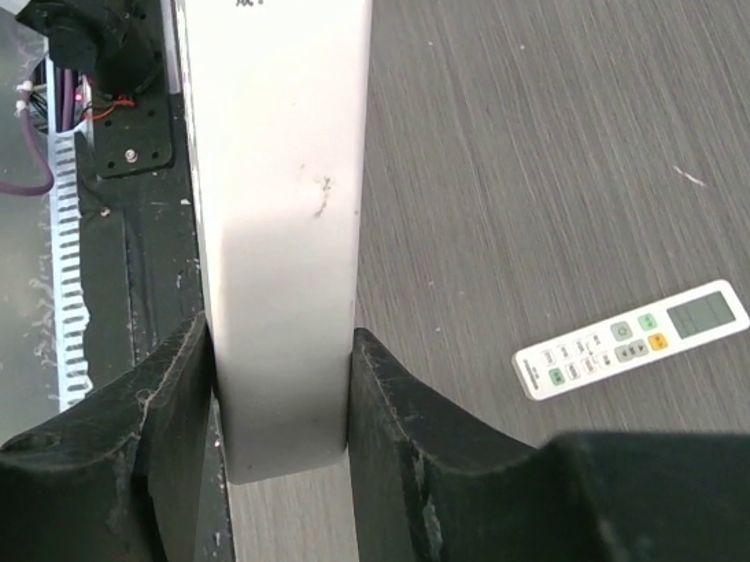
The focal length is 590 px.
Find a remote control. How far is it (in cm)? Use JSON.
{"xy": [697, 315], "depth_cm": 39.0}
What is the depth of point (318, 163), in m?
0.101
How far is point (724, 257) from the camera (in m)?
0.413
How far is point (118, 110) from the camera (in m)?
0.518
